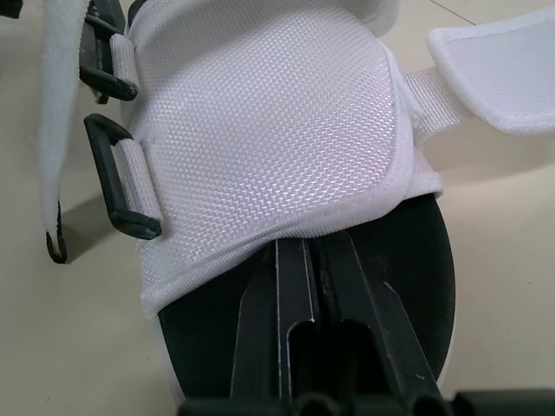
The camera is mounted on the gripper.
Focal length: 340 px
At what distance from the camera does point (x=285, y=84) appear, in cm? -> 9.4cm
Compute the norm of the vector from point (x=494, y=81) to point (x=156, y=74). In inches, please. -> 4.3in
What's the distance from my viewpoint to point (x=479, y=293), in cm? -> 10.2cm
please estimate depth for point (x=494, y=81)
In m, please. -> 0.112m
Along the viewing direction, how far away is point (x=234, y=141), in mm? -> 90mm
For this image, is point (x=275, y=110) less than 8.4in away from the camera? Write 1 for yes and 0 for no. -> 1
